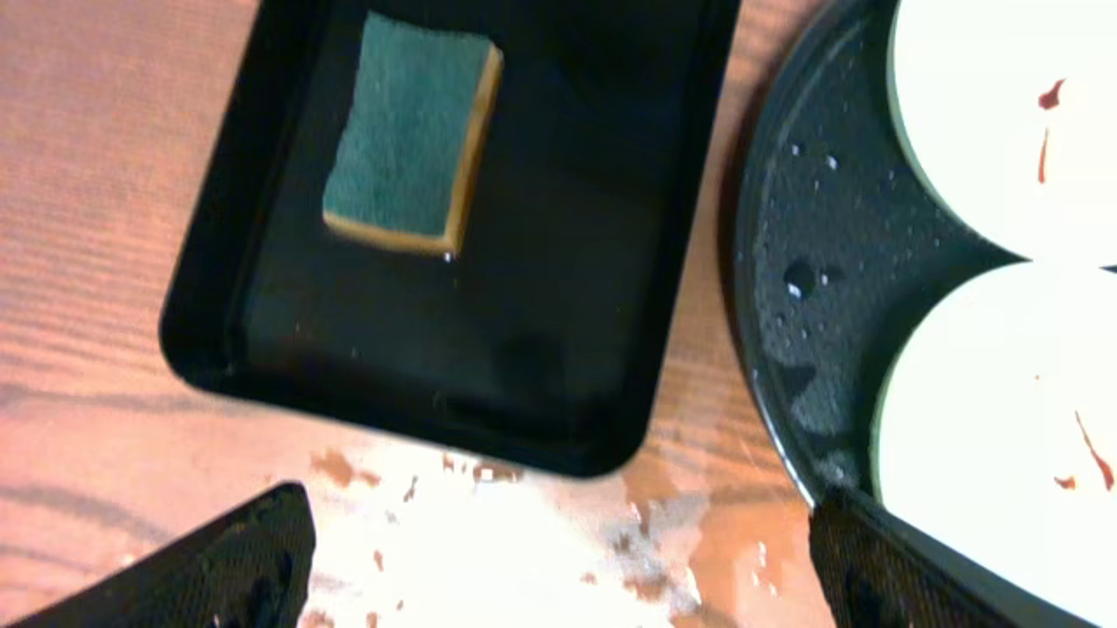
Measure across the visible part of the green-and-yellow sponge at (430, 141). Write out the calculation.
Physical size ≈ 5.5 cm
Opposite edges: (346, 122), (478, 152)
Size in the image = sqrt((478 - 346)^2 + (152 - 122)^2) = 135 px
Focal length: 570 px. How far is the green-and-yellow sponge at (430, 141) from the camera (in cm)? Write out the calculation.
Depth = focal length * physical size / size in the image = 570 * 5.5 / 135 = 23.2 cm
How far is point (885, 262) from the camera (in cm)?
26.7
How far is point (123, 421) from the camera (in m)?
0.241
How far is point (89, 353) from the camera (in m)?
0.243
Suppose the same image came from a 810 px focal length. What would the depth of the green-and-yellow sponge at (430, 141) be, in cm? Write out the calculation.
Depth = focal length * physical size / size in the image = 810 * 5.5 / 135 = 33.0 cm
